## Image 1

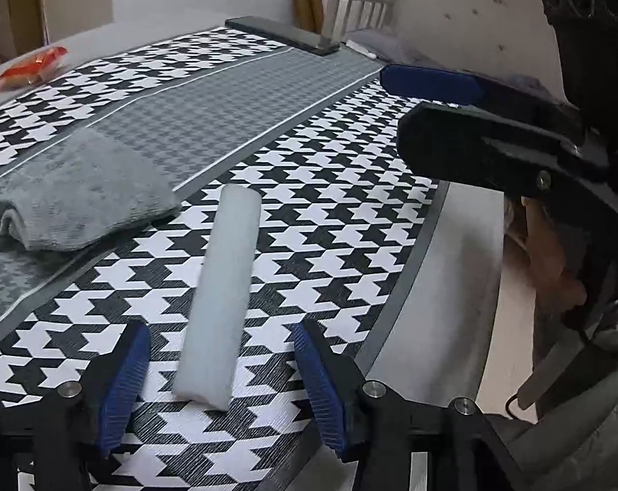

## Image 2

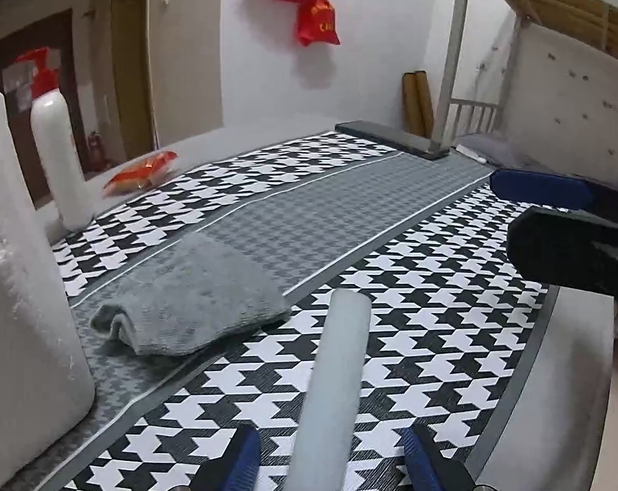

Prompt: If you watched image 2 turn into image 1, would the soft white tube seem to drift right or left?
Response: Left.

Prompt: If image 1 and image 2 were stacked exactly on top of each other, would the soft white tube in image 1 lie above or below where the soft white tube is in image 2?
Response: Above.

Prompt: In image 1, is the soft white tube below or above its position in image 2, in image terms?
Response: Above.

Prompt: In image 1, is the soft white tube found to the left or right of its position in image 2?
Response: Left.

